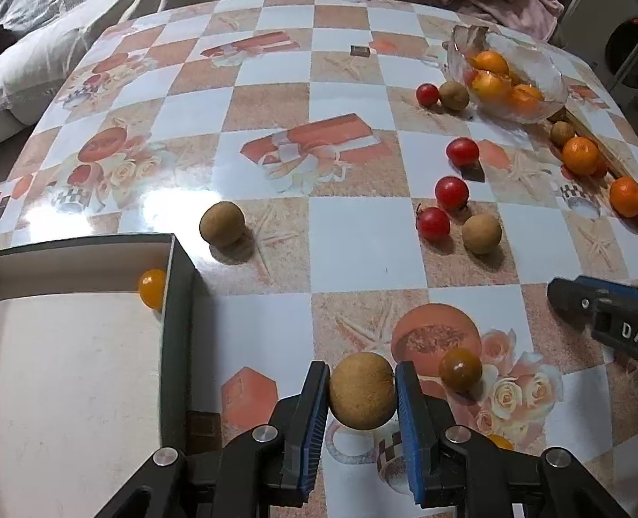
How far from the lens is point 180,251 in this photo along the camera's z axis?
160mm

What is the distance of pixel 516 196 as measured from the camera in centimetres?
21.6

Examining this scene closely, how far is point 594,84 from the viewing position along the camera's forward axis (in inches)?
12.91

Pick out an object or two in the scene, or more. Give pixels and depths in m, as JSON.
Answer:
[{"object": "dark yellow tomato", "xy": [461, 369], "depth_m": 0.145}, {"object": "dark-walled box", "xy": [177, 295], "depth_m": 0.153}, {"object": "round brown fruit", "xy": [362, 386], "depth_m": 0.099}, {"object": "checkered table", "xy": [359, 252], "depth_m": 0.191}]

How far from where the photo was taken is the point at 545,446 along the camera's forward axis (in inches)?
5.44

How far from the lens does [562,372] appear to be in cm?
15.8

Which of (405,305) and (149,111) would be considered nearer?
(405,305)

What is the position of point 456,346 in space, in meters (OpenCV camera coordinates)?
(0.076, 0.048, 0.167)

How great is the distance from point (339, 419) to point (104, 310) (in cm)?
15.6

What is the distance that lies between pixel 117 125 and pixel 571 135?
419mm

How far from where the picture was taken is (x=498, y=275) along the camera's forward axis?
186 mm

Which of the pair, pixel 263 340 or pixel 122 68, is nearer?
pixel 263 340

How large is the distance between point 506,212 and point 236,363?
0.203 meters

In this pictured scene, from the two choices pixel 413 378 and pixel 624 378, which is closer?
pixel 413 378

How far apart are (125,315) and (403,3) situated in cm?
48.5

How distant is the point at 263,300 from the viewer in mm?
178

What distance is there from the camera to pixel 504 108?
0.235 metres

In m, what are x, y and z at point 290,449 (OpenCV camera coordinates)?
(-0.008, 0.045, 0.069)
